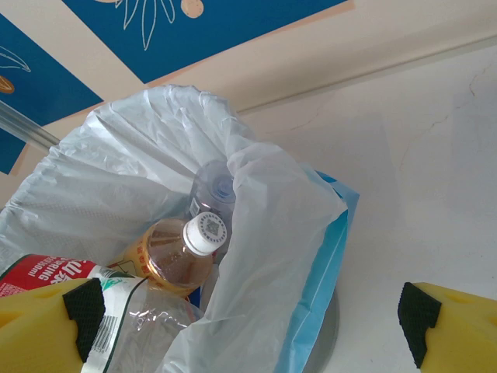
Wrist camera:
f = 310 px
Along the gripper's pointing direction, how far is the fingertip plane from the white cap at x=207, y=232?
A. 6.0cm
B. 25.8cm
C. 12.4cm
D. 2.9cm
C. 12.4cm
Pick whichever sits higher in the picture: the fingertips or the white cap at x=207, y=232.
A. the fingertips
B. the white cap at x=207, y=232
B. the white cap at x=207, y=232
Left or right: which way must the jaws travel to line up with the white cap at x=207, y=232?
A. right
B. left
B. left
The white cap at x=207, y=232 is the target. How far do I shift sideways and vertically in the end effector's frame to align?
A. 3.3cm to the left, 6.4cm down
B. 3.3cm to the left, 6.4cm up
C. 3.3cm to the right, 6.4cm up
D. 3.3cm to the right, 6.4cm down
A. 3.3cm to the left, 6.4cm down
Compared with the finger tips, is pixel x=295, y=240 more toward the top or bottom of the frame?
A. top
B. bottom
A. top
